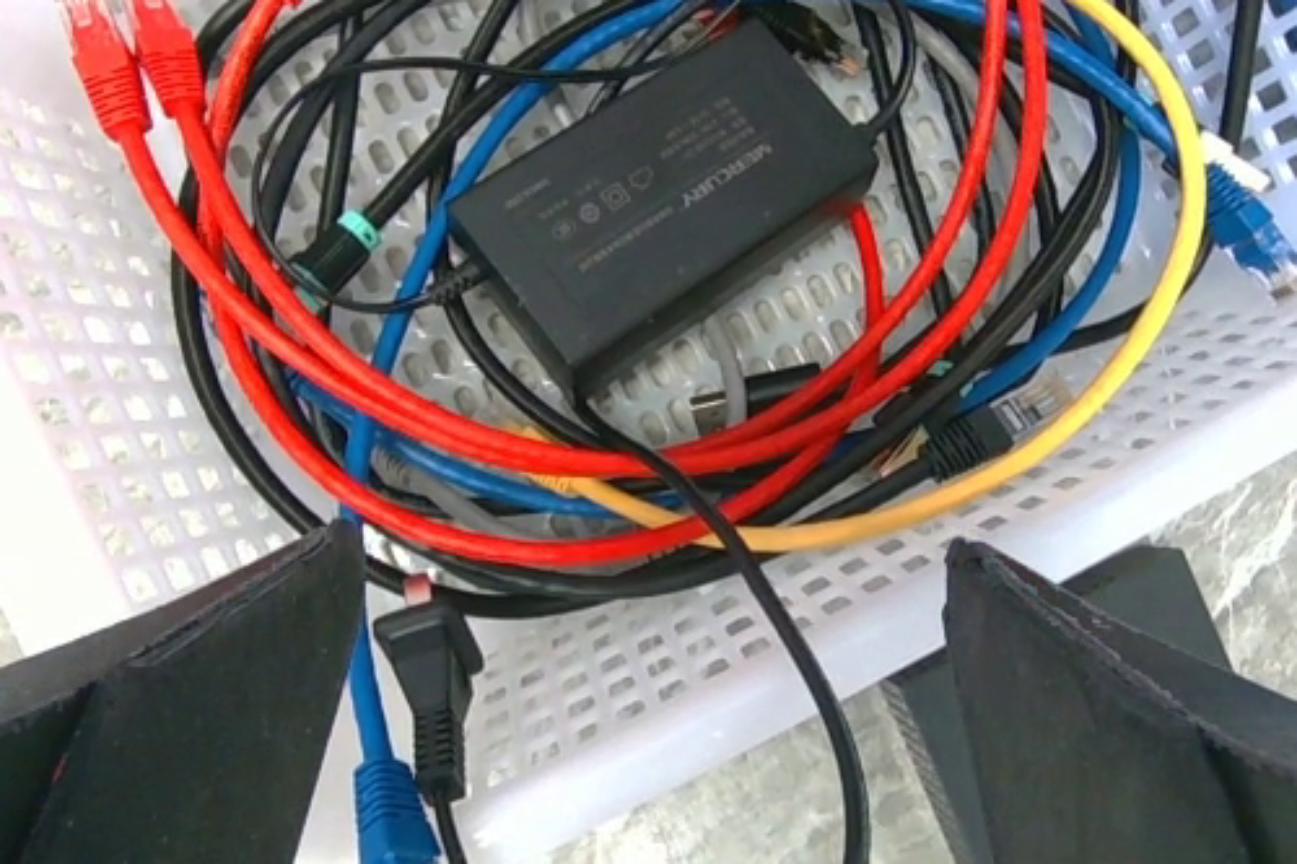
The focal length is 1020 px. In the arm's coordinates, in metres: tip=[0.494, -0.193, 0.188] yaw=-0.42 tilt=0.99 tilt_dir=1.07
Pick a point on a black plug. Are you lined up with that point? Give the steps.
Black plug: at (426, 639)
Going straight down, the gripper lands at: (619, 552)
Gap right in the picture ~ -0.042 m
Gap up in the picture ~ -0.019 m
Picture right, in the arm's axes = (cos(yaw), sin(yaw)) = (cos(-0.42), sin(-0.42)) = (0.913, -0.408)
Picture up, in the arm's axes = (-sin(yaw), cos(yaw)) = (0.408, 0.913)
Move = gap right * picture right + gap up * picture up = -0.042 * (0.913, -0.408) + (-0.019) * (0.408, 0.913) = (-0.046, 0.000) m
Goal = tip + move = (0.494, -0.193) + (-0.046, 0.000) = (0.448, -0.193) m
Distance to move = sqrt((-0.046)**2 + 0.000**2) = 0.046 m
Lined up (within 0.02 m)? 0.046 >= 0.02, so no
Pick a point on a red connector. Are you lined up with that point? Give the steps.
Red connector: at (105, 60)
Going straight down, the gripper lands at: (619, 552)
Gap right in the picture ~ -0.132 m
Gap up in the picture ~ 0.121 m
Picture right, in the arm's axes = (cos(yaw), sin(yaw)) = (cos(-0.42), sin(-0.42)) = (0.913, -0.408)
Picture up, in the arm's axes = (-sin(yaw), cos(yaw)) = (0.408, 0.913)
Move = gap right * picture right + gap up * picture up = -0.132 * (0.913, -0.408) + 0.121 * (0.408, 0.913) = (-0.071, 0.164) m
Goal = tip + move = (0.494, -0.193) + (-0.071, 0.164) = (0.423, -0.029) m
Distance to move = sqrt((-0.071)**2 + 0.164**2) = 0.179 m
Lined up (within 0.02 m)? 0.179 >= 0.02, so no
